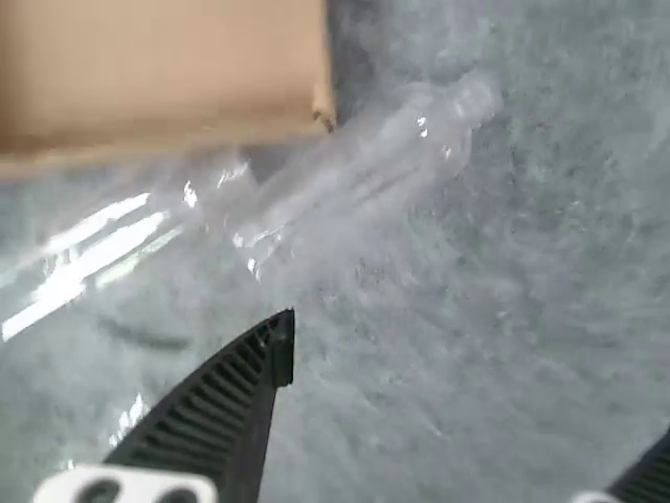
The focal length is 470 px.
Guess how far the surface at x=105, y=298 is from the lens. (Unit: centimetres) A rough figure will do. About 22 cm from the camera.
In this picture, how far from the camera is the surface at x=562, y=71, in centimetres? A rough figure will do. Depth: 20 cm.
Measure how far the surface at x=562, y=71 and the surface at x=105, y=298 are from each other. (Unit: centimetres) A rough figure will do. It comes to 23 cm.
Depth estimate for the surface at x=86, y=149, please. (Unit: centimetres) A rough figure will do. I'd say 21 cm.
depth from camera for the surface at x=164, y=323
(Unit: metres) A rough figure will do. 0.22 m from the camera.
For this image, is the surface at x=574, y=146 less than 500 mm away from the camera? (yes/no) Yes.
